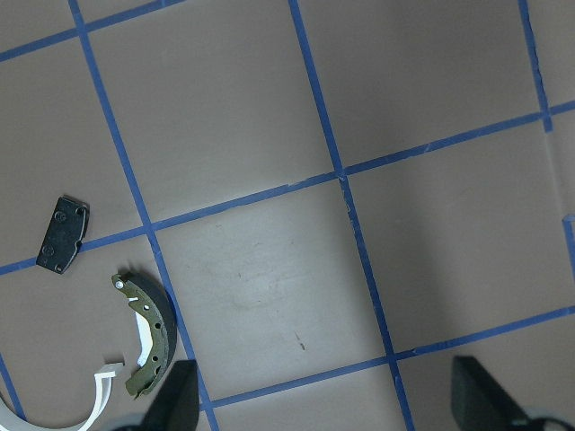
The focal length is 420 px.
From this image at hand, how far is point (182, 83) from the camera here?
0.480 metres

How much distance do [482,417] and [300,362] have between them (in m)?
0.420

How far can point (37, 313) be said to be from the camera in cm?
52.1

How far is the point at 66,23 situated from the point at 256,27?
0.217 metres

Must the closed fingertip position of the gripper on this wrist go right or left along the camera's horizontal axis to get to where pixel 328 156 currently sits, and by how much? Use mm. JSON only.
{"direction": "right", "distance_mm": 33}

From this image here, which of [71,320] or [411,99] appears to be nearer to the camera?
[411,99]

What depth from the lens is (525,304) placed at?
0.506 meters

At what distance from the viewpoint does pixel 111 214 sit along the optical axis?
1.647ft

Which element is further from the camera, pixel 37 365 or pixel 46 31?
pixel 37 365

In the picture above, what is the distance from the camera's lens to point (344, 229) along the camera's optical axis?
0.498 metres

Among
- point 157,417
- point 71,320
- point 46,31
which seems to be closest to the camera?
point 157,417

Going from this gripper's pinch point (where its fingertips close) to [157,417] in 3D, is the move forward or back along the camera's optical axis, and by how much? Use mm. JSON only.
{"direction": "back", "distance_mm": 50}

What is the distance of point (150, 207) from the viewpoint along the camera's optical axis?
1.640 feet

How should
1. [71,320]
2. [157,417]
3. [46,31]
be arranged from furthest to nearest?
1. [71,320]
2. [46,31]
3. [157,417]

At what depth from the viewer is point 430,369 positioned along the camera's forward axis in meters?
0.519

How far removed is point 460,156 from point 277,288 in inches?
10.50

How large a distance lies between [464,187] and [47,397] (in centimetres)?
58.5

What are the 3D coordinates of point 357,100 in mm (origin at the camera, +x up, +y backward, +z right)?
(134, -478, 77)

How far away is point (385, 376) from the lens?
52.1cm

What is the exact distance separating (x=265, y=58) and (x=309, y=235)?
21.1 centimetres

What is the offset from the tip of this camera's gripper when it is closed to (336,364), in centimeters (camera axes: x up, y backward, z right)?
(-12.6, -36.0, 4.6)

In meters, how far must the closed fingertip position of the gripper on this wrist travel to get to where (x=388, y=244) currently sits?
0.356

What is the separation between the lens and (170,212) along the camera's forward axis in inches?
19.69

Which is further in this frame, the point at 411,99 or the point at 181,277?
the point at 181,277

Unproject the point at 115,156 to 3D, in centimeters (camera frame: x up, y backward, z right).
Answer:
(7.2, -49.3, -20.6)

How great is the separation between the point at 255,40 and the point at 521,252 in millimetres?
399

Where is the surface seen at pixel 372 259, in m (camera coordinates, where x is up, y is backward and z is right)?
(-0.051, -0.502, 0.099)
